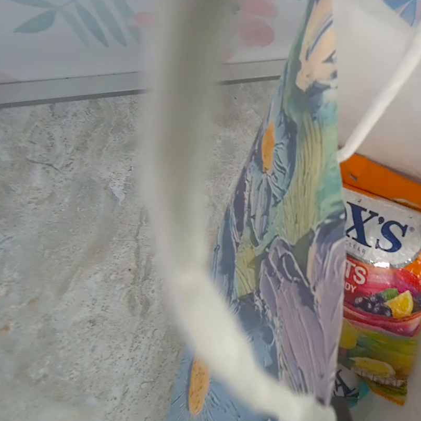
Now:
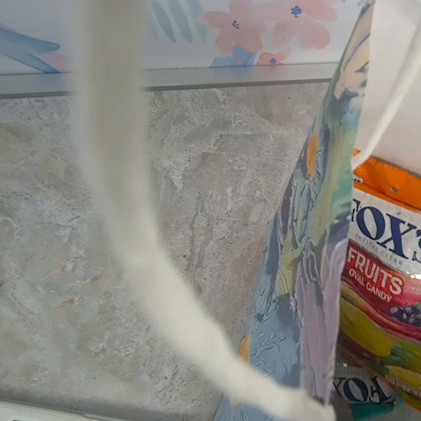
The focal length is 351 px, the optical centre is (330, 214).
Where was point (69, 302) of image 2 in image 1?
[4, 330]
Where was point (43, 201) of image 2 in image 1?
out of view
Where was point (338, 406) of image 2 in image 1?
on the gripper
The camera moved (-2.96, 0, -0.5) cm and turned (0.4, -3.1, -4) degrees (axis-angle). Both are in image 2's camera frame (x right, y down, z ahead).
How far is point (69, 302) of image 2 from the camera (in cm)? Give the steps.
Match in image 1: (4, 330)
Lens distortion: small, but non-square pixels can throw off triangulation
Depth ≈ 30.5 cm
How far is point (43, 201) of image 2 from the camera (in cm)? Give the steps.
Match in image 1: out of view, so can't triangulate
Depth ≈ 32.5 cm
